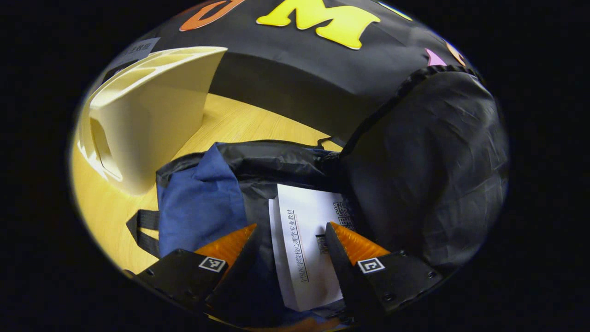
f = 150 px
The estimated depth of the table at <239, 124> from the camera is 29.7 centimetres.
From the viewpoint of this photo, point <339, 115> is 41.3 centimetres away.
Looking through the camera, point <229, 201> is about 13.3 centimetres away.
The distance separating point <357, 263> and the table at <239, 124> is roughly 33.3 centimetres.
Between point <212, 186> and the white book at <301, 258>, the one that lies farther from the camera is point <212, 186>.
